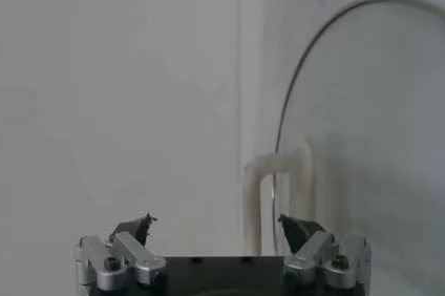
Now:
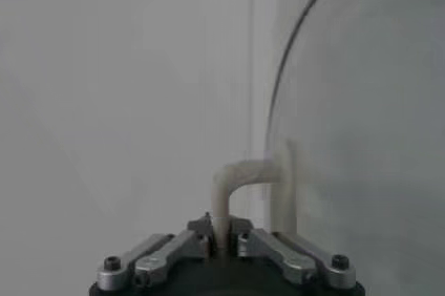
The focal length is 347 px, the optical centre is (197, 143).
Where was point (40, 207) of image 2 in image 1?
[38, 207]
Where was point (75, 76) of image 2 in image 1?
[71, 83]
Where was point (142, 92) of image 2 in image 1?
[135, 99]
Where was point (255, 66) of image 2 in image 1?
[241, 74]
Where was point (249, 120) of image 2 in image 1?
[235, 124]
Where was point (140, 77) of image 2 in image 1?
[133, 84]
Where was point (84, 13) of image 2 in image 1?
[80, 24]
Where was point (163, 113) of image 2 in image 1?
[155, 118]
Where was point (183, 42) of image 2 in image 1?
[173, 52]
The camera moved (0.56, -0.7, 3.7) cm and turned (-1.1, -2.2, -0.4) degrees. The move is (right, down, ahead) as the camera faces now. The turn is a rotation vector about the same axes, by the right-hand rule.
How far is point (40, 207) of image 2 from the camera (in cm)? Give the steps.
In image 1: (38, 207)
Lens distortion: small
Without the rotation = (38, 207) rotated by (1.1, 2.2, 0.4) degrees = (54, 198)
Shift in x = 54 - 40 = 14 px
Pixels from centre = 54 - 197 = -143 px
Depth = (focal length * move right - pixels from centre * move ahead) / shift = (347 * 0.56 - (-143) * 3.7) / 14 = (194.32 - (-529.1)) / 14 = 723.42 / 14 = 51.7 cm
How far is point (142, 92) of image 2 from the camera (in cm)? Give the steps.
In image 1: (135, 99)
Lens distortion: small
Without the rotation = (135, 99) rotated by (1.1, 2.2, 0.4) degrees = (149, 92)
Shift in x = 149 - 142 = 7 px, too small to triangulate
Depth ~ 53.8 cm
